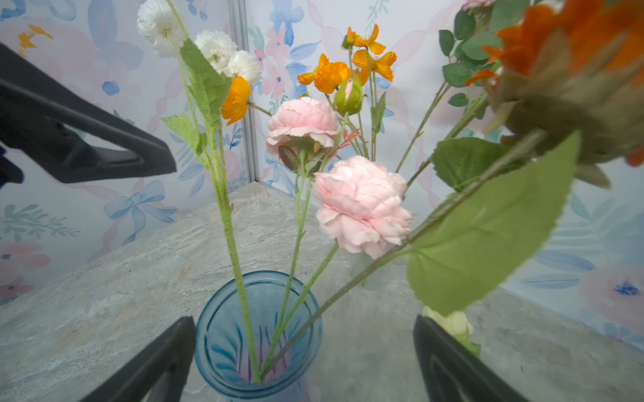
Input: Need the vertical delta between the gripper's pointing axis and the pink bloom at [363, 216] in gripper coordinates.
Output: 1.2 centimeters up.
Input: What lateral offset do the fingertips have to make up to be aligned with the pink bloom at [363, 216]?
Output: 4.0 centimeters to the right.
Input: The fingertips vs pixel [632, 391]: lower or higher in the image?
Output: Higher.
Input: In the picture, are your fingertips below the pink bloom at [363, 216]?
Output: Yes.
